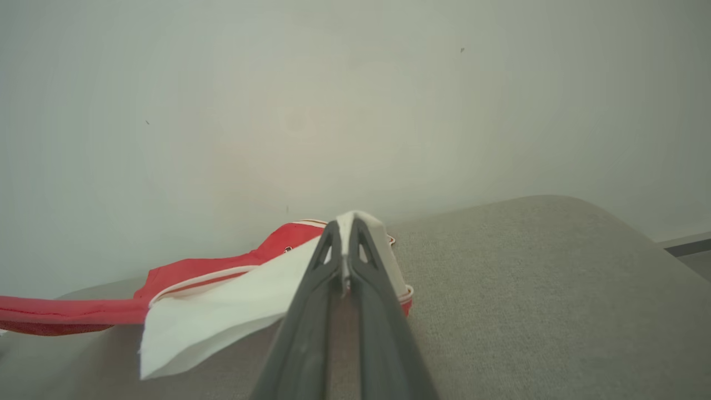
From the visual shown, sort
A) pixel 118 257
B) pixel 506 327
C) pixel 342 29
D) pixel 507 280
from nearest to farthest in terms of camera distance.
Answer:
pixel 506 327 → pixel 507 280 → pixel 342 29 → pixel 118 257

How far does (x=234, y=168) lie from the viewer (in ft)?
1.773

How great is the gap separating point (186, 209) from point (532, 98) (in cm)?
71.1

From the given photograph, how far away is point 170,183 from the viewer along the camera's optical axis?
0.568 metres

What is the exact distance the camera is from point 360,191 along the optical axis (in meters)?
0.544

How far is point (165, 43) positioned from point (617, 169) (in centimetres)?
82.9

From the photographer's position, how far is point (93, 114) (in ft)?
1.672

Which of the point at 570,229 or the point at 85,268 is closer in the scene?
the point at 570,229

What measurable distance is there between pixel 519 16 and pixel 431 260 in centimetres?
38.4

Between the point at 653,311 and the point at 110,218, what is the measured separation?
94.9cm

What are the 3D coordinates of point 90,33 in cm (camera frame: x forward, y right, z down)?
(44.0, -46.7, -33.1)

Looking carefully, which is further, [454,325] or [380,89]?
[380,89]

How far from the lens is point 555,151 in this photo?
0.476m

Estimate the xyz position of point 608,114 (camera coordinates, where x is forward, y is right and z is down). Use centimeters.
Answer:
(43.8, 42.4, -18.1)

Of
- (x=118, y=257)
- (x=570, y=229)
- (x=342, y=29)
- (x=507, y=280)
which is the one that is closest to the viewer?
(x=507, y=280)

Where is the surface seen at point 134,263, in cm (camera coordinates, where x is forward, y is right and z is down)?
(68.2, -57.5, 10.7)

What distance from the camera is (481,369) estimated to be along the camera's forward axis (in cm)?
22.6

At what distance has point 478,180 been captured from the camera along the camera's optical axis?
0.514 metres

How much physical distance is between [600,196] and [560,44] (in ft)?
0.965

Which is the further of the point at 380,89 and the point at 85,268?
the point at 85,268

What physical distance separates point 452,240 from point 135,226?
2.314ft

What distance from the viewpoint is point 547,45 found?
0.402 meters

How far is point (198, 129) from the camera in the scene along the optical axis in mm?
509
